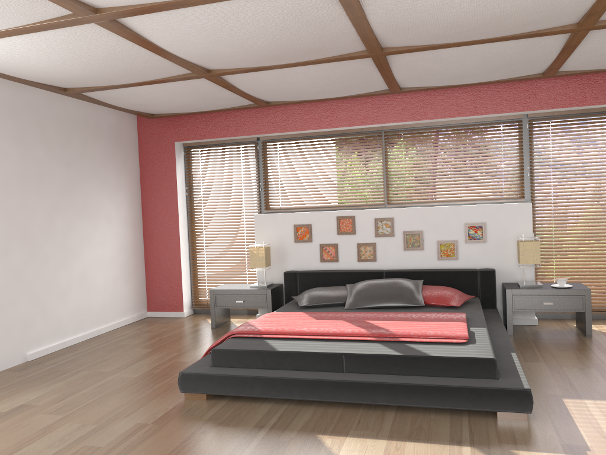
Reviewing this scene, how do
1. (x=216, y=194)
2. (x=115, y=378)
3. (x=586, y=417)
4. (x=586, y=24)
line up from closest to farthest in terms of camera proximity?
(x=586, y=417)
(x=586, y=24)
(x=115, y=378)
(x=216, y=194)

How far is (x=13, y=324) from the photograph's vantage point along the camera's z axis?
4.51 m

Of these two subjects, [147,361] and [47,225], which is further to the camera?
[47,225]

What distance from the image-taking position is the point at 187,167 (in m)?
6.46

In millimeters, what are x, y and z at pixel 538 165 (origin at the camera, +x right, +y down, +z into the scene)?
(2396, -628, 5332)

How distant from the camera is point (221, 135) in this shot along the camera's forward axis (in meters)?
6.09

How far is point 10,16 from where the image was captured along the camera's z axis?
113 inches

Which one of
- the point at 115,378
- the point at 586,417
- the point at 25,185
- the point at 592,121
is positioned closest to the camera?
the point at 586,417

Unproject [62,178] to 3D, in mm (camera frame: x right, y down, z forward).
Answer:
(-2353, -478, 5134)

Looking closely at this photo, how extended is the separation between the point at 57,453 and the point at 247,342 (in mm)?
1370

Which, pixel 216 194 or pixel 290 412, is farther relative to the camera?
pixel 216 194

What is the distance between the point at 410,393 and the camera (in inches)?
121

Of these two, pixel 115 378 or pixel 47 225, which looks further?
pixel 47 225

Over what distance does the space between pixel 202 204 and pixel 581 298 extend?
4187mm

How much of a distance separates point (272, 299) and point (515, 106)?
10.2 ft

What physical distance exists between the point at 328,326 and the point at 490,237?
2236mm

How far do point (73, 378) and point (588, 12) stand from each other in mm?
4408

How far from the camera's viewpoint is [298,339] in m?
3.75

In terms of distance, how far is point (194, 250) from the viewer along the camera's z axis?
649 centimetres

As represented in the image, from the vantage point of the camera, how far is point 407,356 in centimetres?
323

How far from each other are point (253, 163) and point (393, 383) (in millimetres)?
3737

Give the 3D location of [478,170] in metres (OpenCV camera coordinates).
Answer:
(1.86, -0.60, 5.56)

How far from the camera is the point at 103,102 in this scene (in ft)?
16.9
